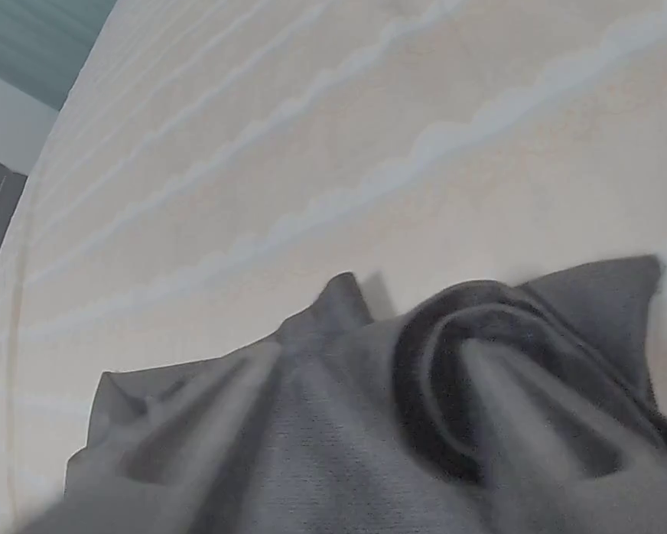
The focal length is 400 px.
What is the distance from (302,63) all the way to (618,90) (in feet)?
0.583

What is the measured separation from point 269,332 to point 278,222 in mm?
52

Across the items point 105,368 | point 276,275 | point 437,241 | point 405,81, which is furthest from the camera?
point 105,368

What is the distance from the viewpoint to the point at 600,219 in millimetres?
104

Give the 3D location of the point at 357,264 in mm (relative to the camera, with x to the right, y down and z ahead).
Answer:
(9, -1, 158)

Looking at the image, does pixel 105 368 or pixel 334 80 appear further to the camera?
pixel 105 368

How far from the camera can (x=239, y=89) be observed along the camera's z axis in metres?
0.259

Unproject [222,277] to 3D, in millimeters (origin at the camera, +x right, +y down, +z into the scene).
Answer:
(-58, 7, 211)

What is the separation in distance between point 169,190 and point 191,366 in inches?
5.52

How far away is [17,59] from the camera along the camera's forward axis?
1.613 m

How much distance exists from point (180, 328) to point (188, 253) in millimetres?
45

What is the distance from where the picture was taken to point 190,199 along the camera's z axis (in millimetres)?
255

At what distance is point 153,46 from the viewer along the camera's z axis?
0.465 m

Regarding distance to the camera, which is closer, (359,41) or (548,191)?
(548,191)

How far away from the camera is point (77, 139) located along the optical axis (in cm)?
56.6

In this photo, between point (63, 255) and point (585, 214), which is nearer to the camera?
point (585, 214)

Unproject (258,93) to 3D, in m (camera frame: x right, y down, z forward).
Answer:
(-0.050, -0.110, 0.240)

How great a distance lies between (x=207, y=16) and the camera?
14.24 inches

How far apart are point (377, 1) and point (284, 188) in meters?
0.119

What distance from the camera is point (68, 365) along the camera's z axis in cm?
32.2

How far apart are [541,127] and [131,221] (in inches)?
12.00

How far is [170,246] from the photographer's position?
256 millimetres

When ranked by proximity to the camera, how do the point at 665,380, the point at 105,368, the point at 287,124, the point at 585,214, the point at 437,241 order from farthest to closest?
the point at 105,368, the point at 287,124, the point at 437,241, the point at 585,214, the point at 665,380
